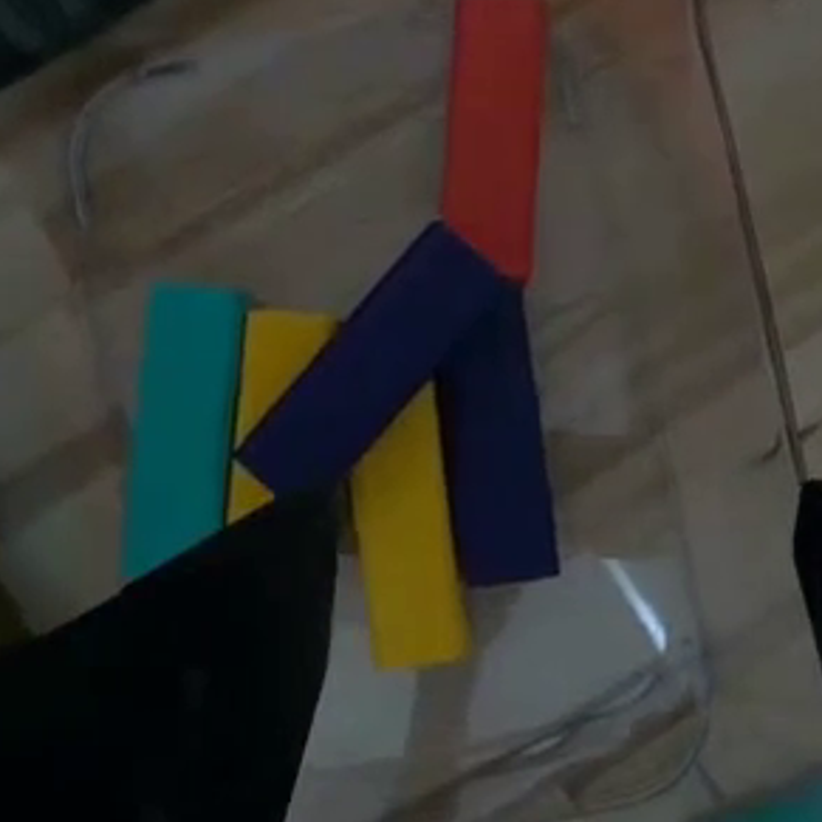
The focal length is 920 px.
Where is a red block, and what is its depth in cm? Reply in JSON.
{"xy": [504, 21], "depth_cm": 24.0}
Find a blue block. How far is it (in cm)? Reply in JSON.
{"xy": [329, 419], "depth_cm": 22.1}
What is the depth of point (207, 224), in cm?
25.3
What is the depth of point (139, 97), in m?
0.254
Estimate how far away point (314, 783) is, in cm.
24.8
